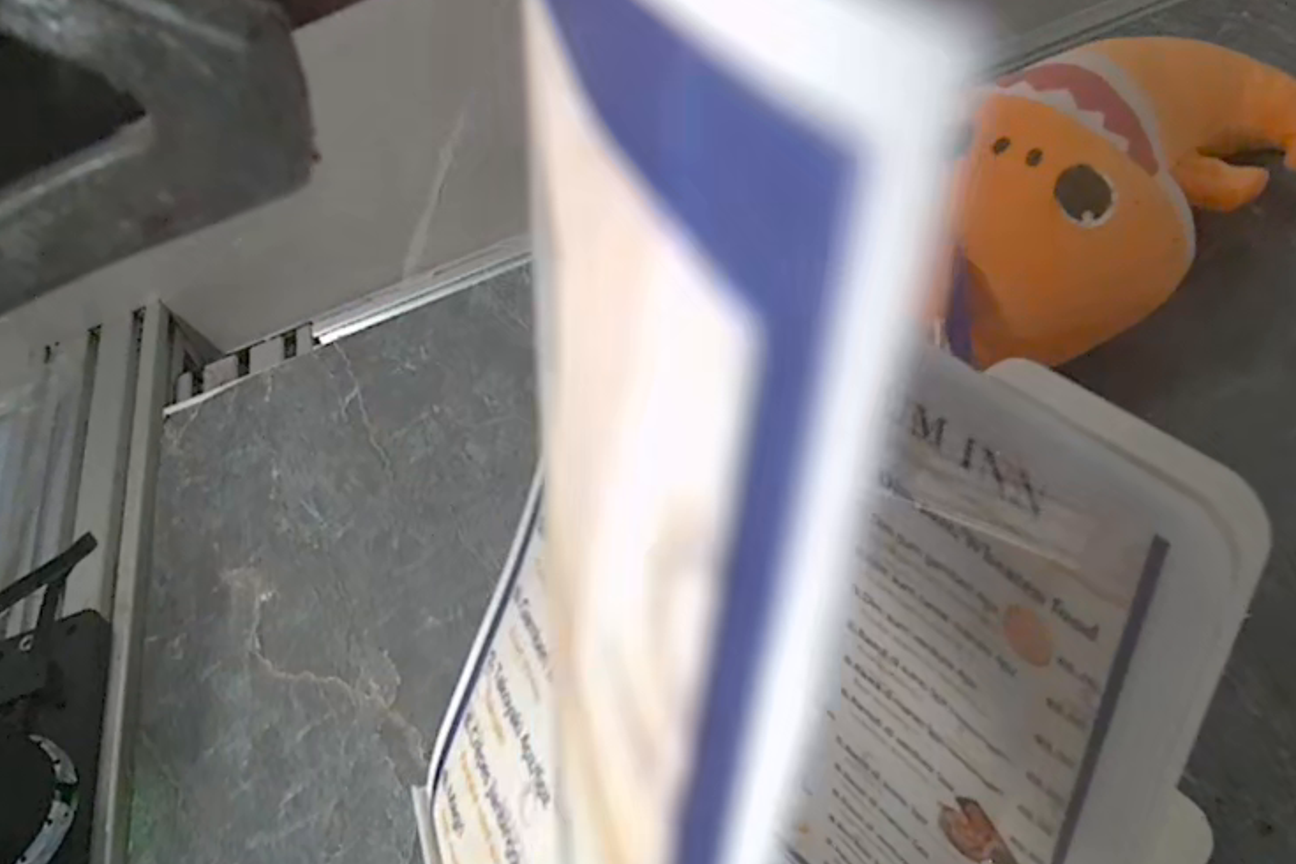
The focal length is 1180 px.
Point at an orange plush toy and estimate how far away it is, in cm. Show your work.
Pixel: (1109, 134)
Edge pixels: (1026, 69), (1193, 258)
Apparent span = √((1193 − 1026)² + (258 − 69)²) = 252 px
Real span ≈ 9.2 cm
Depth = focal length × real span / apparent span = 1180 × 9.2 / 252 = 43.1 cm
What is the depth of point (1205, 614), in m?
0.206
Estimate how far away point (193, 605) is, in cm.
56.3
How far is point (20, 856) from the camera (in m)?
0.489
